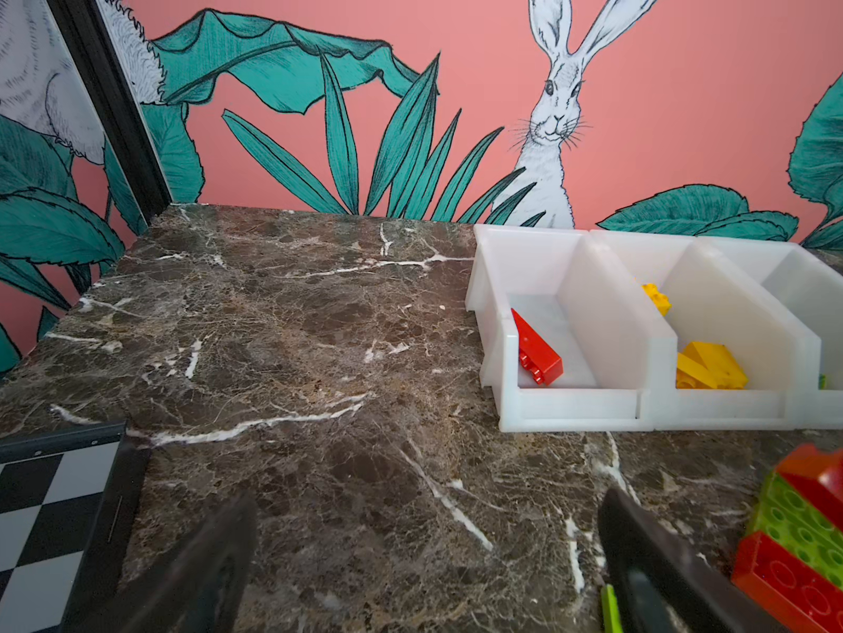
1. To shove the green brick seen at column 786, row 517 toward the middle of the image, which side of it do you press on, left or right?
right
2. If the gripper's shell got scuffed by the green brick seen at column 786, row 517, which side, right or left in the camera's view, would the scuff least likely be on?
left
